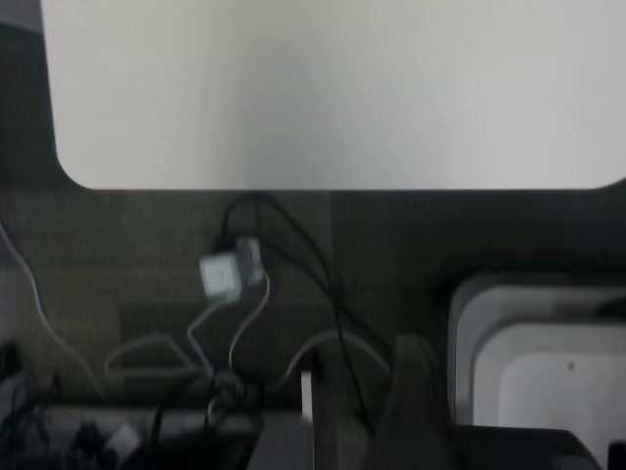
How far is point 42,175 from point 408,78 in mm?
1171

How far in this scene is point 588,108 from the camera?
1.383 feet

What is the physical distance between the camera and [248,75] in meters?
0.442

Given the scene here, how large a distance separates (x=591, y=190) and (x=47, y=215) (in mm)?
1187

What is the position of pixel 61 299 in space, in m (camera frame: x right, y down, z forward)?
(-0.607, 0.134, 1.419)

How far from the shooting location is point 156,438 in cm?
136.9

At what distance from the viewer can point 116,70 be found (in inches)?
17.78

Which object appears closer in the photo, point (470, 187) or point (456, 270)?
point (470, 187)

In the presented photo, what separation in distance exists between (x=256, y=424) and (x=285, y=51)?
3.484ft

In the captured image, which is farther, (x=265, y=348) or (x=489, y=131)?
(x=265, y=348)

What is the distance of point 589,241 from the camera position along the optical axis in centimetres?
124.4

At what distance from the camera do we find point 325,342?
1355mm

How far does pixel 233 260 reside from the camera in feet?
3.904

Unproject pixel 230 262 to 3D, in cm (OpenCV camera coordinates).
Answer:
(-17.7, 4.1, 118.6)

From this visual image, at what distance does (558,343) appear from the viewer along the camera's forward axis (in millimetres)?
903

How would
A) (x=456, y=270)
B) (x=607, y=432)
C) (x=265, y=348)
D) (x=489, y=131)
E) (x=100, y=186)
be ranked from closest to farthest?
1. (x=489, y=131)
2. (x=100, y=186)
3. (x=607, y=432)
4. (x=456, y=270)
5. (x=265, y=348)

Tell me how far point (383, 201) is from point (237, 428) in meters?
0.603

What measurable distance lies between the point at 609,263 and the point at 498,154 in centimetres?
94.3

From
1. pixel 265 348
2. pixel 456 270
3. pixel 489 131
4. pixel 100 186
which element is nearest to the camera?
pixel 489 131

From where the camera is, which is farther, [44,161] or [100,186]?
[44,161]

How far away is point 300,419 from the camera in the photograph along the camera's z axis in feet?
4.402

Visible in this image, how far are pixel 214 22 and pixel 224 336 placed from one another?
102.8 cm

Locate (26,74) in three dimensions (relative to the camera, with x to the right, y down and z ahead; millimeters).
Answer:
(-643, -368, 1330)
